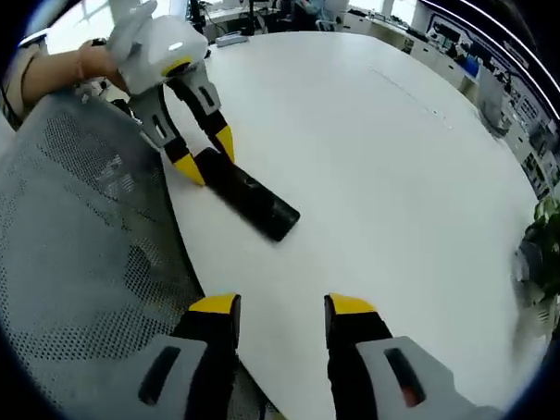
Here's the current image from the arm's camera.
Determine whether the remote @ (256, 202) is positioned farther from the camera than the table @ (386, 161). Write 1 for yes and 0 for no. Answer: 0
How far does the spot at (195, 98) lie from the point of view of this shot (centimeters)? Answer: The camera is 16.9 cm from the spot at (195, 98).
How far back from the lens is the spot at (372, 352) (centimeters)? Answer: Approximately 5.1 cm.
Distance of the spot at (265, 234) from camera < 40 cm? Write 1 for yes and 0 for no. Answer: 1
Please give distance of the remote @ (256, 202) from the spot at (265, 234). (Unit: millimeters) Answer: Just about 34 mm.
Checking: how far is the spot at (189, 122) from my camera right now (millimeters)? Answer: 281 mm, roughly.
